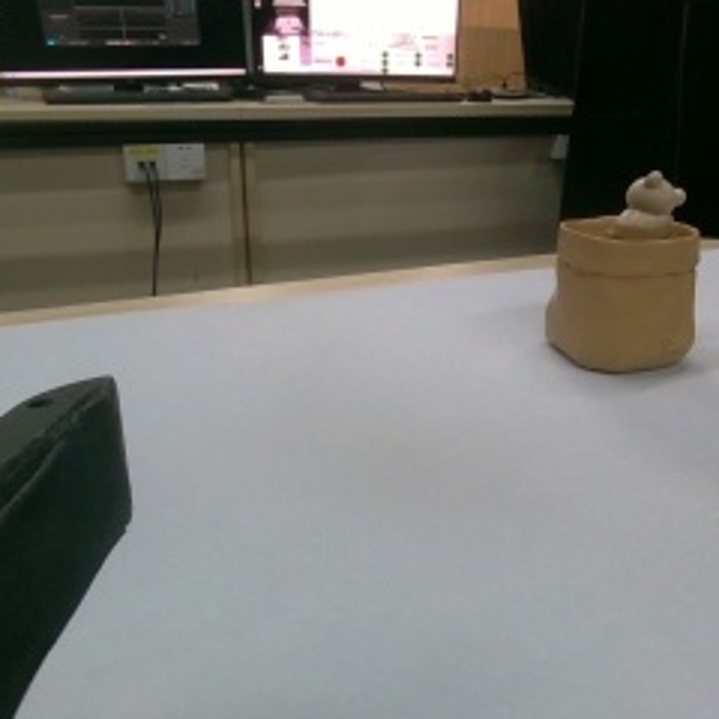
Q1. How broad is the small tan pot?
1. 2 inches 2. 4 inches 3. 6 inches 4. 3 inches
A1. 4. 3 inches

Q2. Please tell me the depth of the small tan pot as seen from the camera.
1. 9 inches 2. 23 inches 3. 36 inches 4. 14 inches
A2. 4. 14 inches

